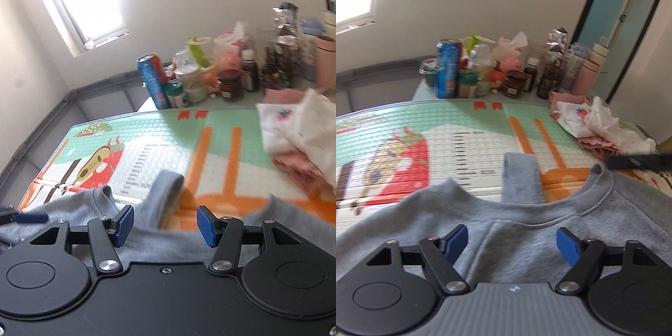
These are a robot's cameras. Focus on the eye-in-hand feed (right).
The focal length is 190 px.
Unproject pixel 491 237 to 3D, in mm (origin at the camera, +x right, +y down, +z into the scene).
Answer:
(-16, 87, 232)

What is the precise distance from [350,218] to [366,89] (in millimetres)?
1183

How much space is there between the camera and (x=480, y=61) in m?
0.49

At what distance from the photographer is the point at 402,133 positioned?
14.87 inches

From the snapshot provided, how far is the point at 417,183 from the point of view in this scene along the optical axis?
0.999 feet

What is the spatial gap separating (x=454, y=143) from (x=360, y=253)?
270 mm

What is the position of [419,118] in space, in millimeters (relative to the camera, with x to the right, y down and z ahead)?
(-204, -122, 422)

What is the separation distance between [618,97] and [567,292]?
2.20 m

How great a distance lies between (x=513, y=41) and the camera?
1.979 ft

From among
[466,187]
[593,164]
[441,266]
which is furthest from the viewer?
[593,164]

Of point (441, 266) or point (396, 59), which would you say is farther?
point (396, 59)

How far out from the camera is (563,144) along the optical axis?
45.1 centimetres

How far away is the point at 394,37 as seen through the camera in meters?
0.83

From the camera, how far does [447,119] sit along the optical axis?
0.43 metres

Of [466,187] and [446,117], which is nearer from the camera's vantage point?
[466,187]

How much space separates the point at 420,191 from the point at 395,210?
0.05 m

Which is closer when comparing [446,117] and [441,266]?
[441,266]

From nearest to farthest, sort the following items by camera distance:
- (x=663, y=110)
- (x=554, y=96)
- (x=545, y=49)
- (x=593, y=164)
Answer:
(x=593, y=164) < (x=554, y=96) < (x=545, y=49) < (x=663, y=110)

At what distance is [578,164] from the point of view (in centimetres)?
41.5

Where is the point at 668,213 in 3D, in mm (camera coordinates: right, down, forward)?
(419, 109, 349)

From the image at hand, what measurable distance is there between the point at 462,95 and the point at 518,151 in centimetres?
24.1

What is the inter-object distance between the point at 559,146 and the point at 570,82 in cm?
40.8

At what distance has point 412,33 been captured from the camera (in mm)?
859
